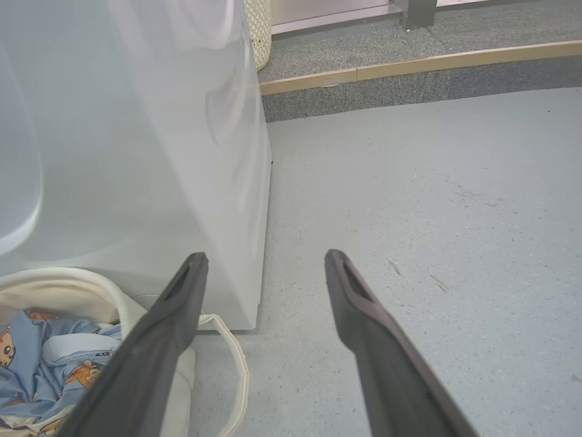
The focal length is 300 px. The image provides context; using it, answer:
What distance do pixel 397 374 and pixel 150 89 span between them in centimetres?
19.8

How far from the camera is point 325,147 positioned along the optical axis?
0.77 metres

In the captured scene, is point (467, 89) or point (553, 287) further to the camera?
point (467, 89)

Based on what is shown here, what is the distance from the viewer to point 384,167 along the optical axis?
26.89 inches

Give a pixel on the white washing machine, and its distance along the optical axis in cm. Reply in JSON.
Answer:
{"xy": [122, 121], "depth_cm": 18.3}

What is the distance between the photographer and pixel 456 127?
0.75 m

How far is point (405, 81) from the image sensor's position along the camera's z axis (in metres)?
0.81

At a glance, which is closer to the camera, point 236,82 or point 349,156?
point 236,82

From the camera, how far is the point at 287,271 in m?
0.52

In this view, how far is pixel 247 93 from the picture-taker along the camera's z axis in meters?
0.48

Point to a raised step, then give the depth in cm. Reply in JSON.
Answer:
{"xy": [455, 67], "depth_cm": 78.0}

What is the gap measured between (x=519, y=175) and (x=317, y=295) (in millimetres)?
470

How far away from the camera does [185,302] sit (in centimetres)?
8.1

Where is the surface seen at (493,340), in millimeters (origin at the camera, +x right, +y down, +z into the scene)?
(266, 161, 412)

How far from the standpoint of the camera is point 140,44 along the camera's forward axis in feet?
0.56

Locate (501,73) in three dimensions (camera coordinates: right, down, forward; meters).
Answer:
(0.532, -0.368, 0.785)

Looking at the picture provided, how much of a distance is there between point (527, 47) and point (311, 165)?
1.959 feet

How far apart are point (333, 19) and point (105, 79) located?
99.9 cm

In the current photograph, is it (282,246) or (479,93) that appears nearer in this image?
(282,246)
